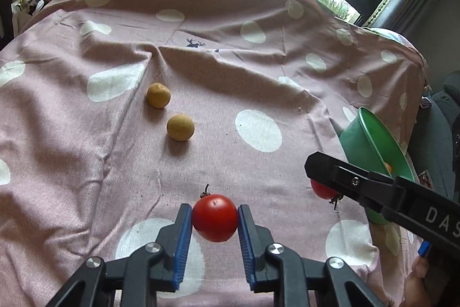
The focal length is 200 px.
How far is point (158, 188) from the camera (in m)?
0.16
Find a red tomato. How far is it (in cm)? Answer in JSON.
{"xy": [215, 218], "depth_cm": 10.7}
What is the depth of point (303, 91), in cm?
29.1
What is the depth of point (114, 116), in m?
0.14
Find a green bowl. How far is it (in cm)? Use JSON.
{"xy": [363, 142], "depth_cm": 20.7}
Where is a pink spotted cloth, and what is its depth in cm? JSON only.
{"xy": [70, 142], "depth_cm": 12.3}
